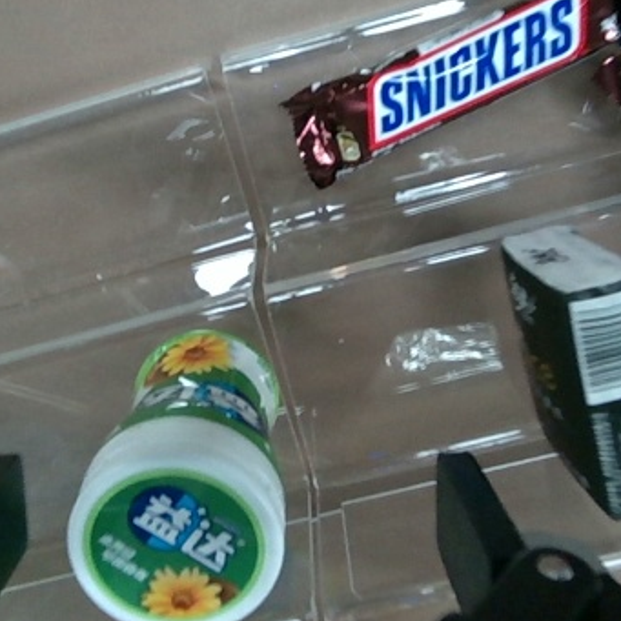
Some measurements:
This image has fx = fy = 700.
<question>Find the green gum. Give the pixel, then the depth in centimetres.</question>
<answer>(177, 521), 17.4 cm</answer>
